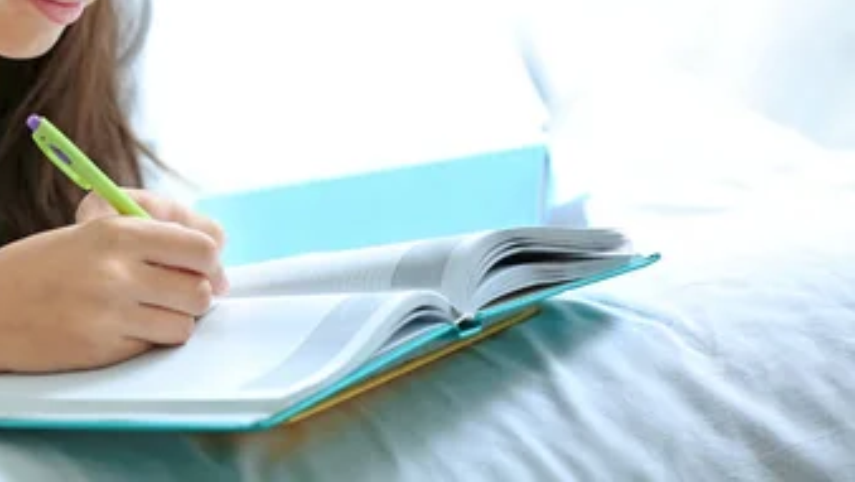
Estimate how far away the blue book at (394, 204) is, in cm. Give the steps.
Edges: (204, 213), (549, 166)
True size ≈ 18.1 cm
Apparent size = √((549 − 204)² + (213 − 166)²) = 348 px
Focal length ≈ 3620 px
Depth = focal length × true size / apparent size = 3620 × 18.1 / 348 = 188.3 cm
